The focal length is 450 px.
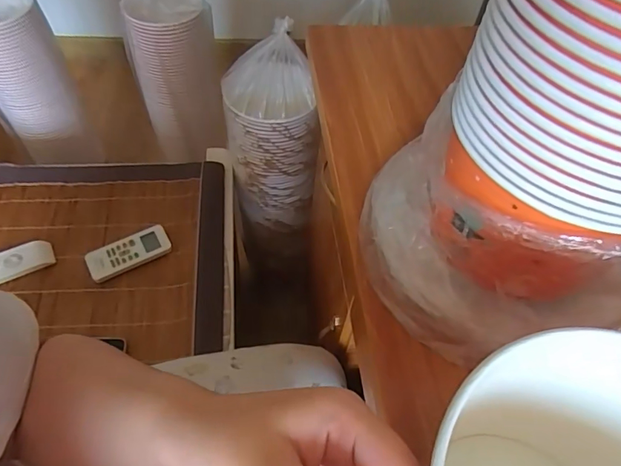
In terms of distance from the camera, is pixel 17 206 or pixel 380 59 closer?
pixel 380 59

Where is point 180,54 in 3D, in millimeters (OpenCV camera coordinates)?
(-275, -377, 950)

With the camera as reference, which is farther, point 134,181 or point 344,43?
point 134,181

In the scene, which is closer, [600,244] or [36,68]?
[600,244]

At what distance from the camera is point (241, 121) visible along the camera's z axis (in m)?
0.747

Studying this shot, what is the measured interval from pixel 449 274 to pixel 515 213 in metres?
0.076

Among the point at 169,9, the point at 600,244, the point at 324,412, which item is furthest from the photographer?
the point at 169,9

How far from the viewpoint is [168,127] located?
3.696 ft

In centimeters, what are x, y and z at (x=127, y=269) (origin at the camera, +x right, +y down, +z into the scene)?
(-29.9, 5.9, 73.3)

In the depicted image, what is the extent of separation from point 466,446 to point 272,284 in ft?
2.884

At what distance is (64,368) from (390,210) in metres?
0.271

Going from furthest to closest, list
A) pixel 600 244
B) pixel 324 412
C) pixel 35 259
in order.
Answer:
1. pixel 35 259
2. pixel 600 244
3. pixel 324 412

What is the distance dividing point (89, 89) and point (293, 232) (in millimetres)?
1132

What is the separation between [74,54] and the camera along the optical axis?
1773 mm

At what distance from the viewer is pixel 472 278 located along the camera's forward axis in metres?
0.316

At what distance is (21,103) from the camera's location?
1024 millimetres

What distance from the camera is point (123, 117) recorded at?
65.02 inches

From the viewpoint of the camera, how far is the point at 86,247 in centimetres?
75.7

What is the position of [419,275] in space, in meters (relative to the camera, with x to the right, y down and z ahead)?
(0.082, 0.032, 0.337)

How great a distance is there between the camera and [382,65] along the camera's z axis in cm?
55.6

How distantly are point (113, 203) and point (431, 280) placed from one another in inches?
26.28

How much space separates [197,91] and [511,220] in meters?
0.895

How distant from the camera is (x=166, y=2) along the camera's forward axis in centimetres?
91.9
